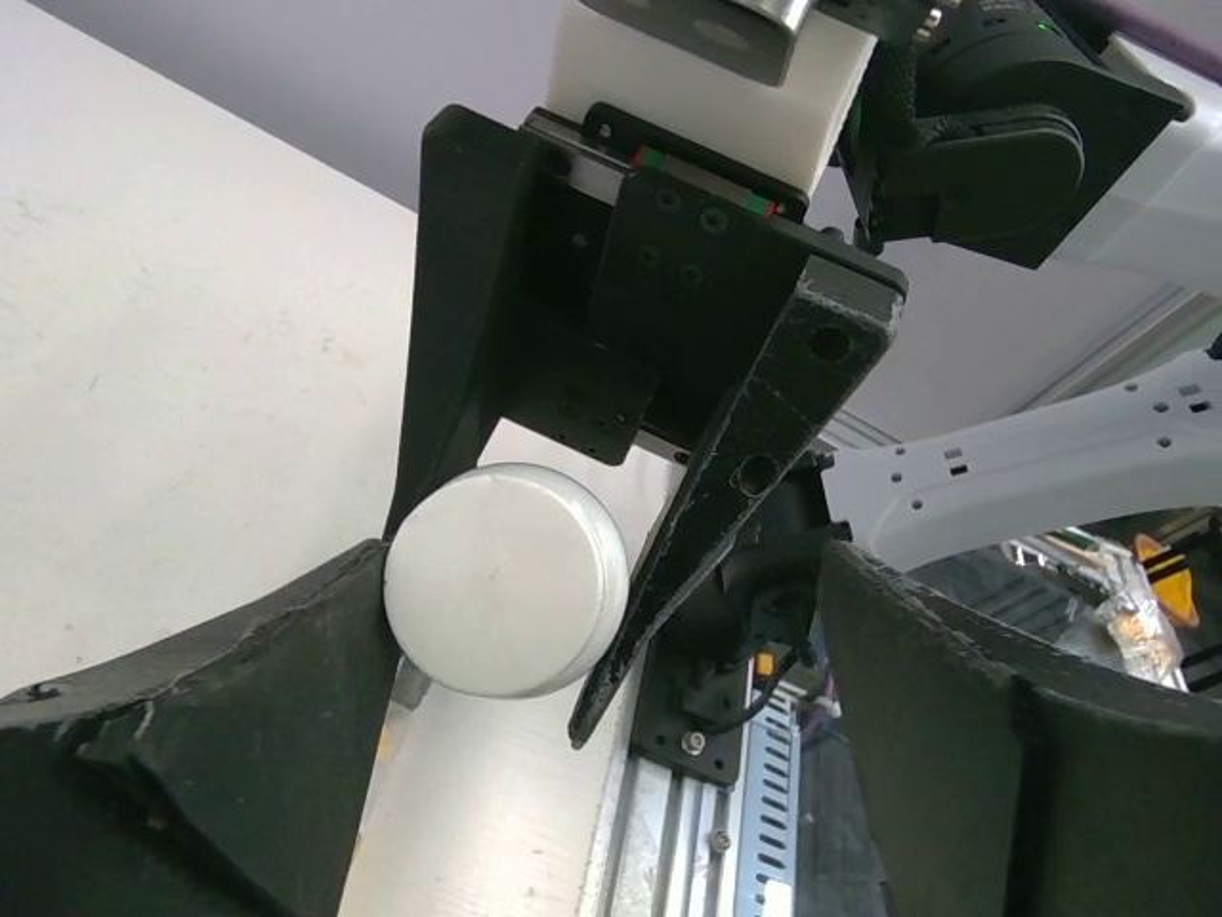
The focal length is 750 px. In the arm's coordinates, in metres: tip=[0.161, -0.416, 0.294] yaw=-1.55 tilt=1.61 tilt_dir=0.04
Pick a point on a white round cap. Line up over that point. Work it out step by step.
White round cap: pixel (506, 568)
Spot straight below the gripper: (612, 556)
Error right in the picture ≈ -0.022 m
Error up in the picture ≈ -0.013 m
Picture right, in the arm's axes = (cos(yaw), sin(yaw)) = (cos(-1.55), sin(-1.55)) = (0.021, -1.000)
Picture up, in the arm's axes = (-sin(yaw), cos(yaw)) = (1.000, 0.021)
Move = error right * picture right + error up * picture up = -0.022 * (0.021, -1.000) + (-0.013) * (1.000, 0.021) = (-0.013, 0.022) m
Target = tip + move = (0.161, -0.416) + (-0.013, 0.022) = (0.148, -0.394) m
Distance to move = sqrt((-0.013)^2 + 0.022^2) = 0.026 m
Lined up before the move (within 0.02 m)? 0.026 >= 0.02, so no
